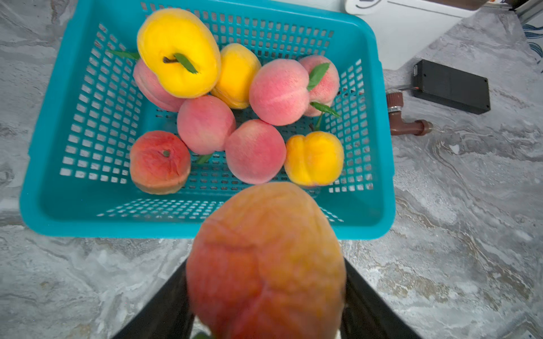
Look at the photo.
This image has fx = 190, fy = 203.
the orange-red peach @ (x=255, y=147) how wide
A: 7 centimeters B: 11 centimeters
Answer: A
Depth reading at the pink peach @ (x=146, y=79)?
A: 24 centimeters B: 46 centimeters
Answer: A
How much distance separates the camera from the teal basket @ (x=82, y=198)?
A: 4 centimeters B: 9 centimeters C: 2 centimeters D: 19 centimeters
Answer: D
